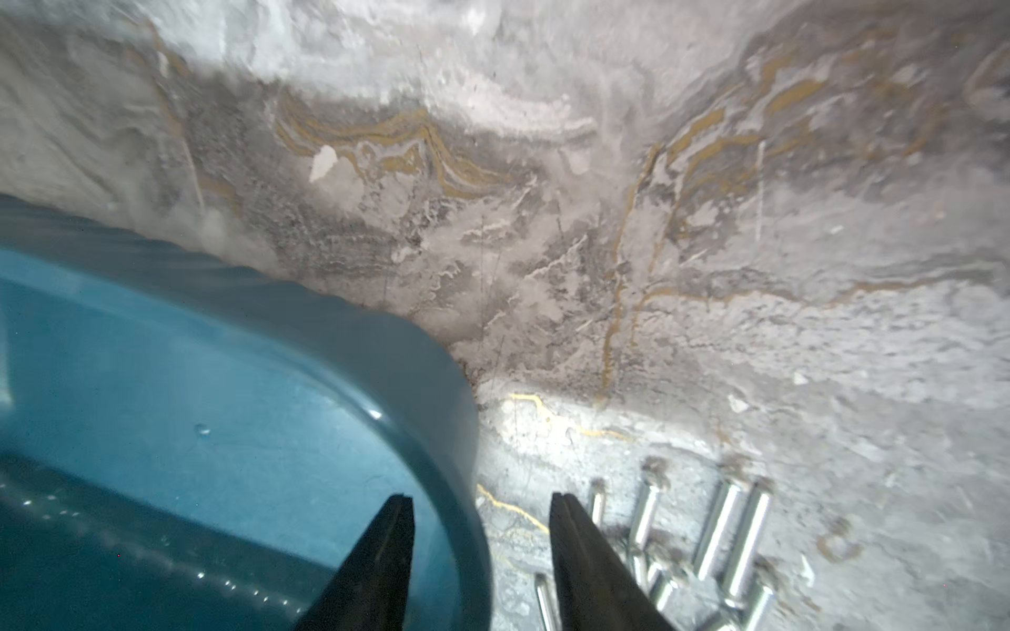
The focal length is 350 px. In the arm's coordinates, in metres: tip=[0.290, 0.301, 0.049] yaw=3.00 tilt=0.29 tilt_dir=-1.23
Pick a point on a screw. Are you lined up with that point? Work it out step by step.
Screw: pixel (731, 489)
Where the gripper would land: (505, 436)
Gap right in the image: about 0.077 m
Gap up in the image: about -0.009 m
Image right, in the arm's axes = (cos(yaw), sin(yaw)) = (cos(3.00), sin(3.00)) = (-0.990, 0.141)
Image up, in the arm's axes = (-sin(yaw), cos(yaw)) = (-0.141, -0.990)
Move = gap right * image right + gap up * image up = 0.077 * (-0.990, 0.141) + (-0.009) * (-0.141, -0.990) = (-0.075, 0.020) m
Goal = tip + move = (0.290, 0.301) + (-0.075, 0.020) = (0.215, 0.321) m
Distance to move = sqrt((-0.075)^2 + 0.020^2) = 0.078 m
Lined up (within 0.02 m)? 0.078 >= 0.02, so no
